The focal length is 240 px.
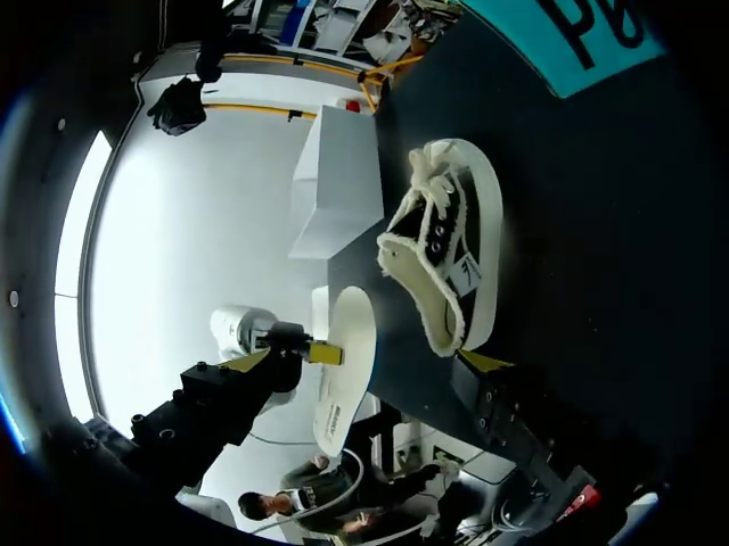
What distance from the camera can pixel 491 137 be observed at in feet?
0.762

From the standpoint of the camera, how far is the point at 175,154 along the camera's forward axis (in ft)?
4.109

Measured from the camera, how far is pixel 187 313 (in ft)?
4.044

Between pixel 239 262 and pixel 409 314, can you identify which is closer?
pixel 409 314

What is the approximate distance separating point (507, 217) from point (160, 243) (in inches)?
72.16

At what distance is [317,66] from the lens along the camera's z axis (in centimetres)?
136.8

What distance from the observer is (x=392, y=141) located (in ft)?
1.479

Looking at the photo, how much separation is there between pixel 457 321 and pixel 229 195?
5.601 feet

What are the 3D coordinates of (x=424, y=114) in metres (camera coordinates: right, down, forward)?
(0.103, -0.275, 0.352)

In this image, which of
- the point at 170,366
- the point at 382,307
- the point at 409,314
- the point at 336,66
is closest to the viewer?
the point at 409,314

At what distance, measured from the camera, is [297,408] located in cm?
150.0

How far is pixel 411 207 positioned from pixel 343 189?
23.3 centimetres

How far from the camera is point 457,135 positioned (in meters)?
0.286

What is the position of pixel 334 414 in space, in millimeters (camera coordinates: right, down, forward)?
(-40, 183, 264)

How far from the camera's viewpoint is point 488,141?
0.782ft

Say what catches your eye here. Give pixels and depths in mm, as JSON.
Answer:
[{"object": "shoe", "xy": [453, 274], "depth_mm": 216}]

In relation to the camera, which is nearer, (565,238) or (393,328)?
(565,238)

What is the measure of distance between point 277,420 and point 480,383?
1823mm
